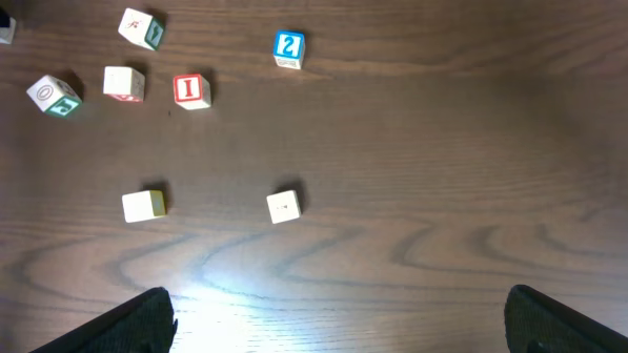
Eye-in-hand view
[request] Question for the scene: gripper goes 50 centimetres ahead in its facing direction — is the green-edged block at (68, 103) still beyond it? True or false?
[reply] False.
[request] left or right of the gripper, the green-edged block at (68, 103)?
[reply] Left.
